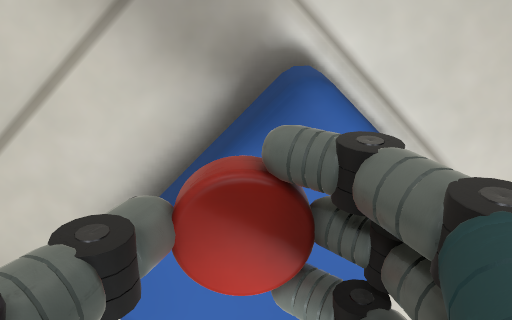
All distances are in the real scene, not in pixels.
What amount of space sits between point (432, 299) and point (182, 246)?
0.347ft

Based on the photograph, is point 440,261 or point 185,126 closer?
point 440,261

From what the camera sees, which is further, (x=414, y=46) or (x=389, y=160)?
(x=414, y=46)

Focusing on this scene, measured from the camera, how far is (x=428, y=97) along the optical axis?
19.15 inches

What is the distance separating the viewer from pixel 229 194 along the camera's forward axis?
0.594 ft

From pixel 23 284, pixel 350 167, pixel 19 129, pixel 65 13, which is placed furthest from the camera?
pixel 19 129

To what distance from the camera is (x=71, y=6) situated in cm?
43.5

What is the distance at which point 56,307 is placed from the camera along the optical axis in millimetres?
132

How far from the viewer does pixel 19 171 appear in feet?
1.641

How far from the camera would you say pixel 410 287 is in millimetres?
148

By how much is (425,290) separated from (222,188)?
0.288ft

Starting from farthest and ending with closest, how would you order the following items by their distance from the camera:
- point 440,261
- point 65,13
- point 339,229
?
point 65,13, point 339,229, point 440,261

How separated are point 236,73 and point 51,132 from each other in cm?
22.6

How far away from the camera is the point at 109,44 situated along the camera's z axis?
1.479 ft

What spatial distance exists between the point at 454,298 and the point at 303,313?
113 mm

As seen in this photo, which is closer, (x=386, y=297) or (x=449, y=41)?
(x=386, y=297)

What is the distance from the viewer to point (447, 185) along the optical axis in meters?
0.122

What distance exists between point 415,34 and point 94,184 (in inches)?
16.26

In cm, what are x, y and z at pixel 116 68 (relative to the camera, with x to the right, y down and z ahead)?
(-15.4, -10.1, 46.0)

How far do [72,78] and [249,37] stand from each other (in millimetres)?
202

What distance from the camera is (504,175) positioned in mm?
527

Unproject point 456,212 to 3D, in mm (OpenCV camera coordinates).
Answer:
(53, 14, 111)

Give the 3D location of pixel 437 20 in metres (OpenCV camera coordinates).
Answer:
(0.198, -0.152, 0.455)
